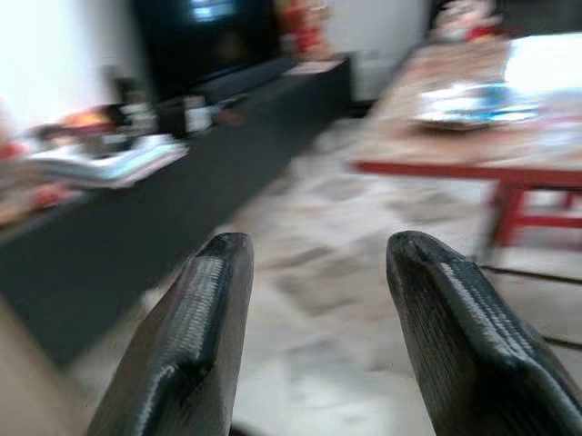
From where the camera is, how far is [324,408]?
36.34 inches

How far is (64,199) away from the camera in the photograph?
2.782 feet

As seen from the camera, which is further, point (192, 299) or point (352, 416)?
point (352, 416)

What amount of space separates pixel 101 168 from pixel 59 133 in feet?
1.09

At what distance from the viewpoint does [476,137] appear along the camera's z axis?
484 mm

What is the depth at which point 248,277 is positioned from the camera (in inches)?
3.70

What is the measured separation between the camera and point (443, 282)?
0.07 metres

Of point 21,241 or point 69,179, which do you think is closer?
point 21,241

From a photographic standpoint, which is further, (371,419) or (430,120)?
(371,419)

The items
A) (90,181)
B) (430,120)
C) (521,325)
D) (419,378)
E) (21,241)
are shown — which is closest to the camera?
(521,325)

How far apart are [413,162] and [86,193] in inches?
29.99

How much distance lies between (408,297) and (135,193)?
3.162ft

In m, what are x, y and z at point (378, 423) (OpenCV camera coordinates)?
(0.203, 0.498, 0.874)

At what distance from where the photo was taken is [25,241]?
2.527ft

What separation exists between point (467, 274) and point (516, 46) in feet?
3.80

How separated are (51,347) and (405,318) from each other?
38.79 inches

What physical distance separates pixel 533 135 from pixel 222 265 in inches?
20.57

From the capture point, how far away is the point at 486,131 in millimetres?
498

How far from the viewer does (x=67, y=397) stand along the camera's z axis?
31.41 inches

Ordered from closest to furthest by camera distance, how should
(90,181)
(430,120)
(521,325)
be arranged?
(521,325) → (430,120) → (90,181)

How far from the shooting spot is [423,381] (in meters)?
0.08

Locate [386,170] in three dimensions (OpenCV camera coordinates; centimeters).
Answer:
(11.7, -5.7, 46.9)

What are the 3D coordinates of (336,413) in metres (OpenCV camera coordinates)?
(0.107, 0.492, 0.907)
